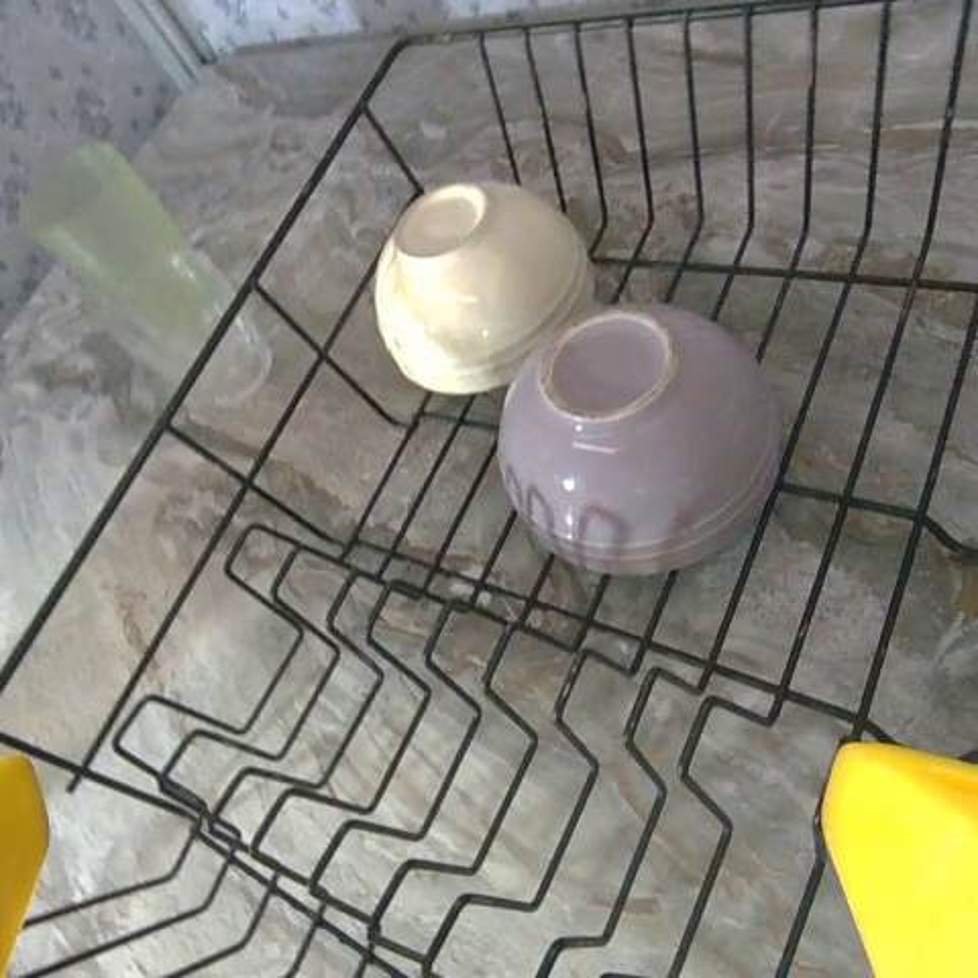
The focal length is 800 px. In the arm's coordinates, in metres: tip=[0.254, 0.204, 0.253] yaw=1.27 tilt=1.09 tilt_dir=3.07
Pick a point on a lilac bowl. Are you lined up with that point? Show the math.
Lilac bowl: at (638, 418)
Going straight down, the gripper lands at: (711, 942)
Error right in the picture ≈ 0.019 m (as if seen from straight overhead; perspective puts the point's pixel left of the landing spot)
Error up in the picture ≈ 0.154 m
Picture right, in the arm's axes = (cos(yaw), sin(yaw)) = (cos(1.27), sin(1.27)) = (0.296, 0.955)
Picture up, in the arm's axes = (-sin(yaw), cos(yaw)) = (-0.955, 0.296)
Move = error right × picture right + error up × picture up = 0.019 × (0.296, 0.955) + 0.154 × (-0.955, 0.296) = (-0.141, 0.064) m
Goal = tip + move = (0.254, 0.204) + (-0.141, 0.064) = (0.113, 0.268) m
Length of the move = √((-0.141)² + 0.064²) = 0.155 m
Lined up (within 0.02 m)? 0.155 ≥ 0.02, so no
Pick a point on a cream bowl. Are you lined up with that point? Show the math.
Cream bowl: at (485, 269)
Going straight down, the gripper lands at: (711, 942)
Error right in the picture ≈ -0.033 m
Error up in the picture ≈ 0.262 m
Picture right, in the arm's axes = (cos(yaw), sin(yaw)) = (cos(1.27), sin(1.27)) = (0.296, 0.955)
Picture up, in the arm's axes = (-sin(yaw), cos(yaw)) = (-0.955, 0.296)
Move = error right × picture right + error up × picture up = -0.033 × (0.296, 0.955) + 0.262 × (-0.955, 0.296) = (-0.260, 0.046) m
Goal = tip + move = (0.254, 0.204) + (-0.260, 0.046) = (-0.006, 0.250) m
Length of the move = √((-0.260)² + 0.046²) = 0.264 m
Lined up (within 0.02 m)? 0.264 ≥ 0.02, so no
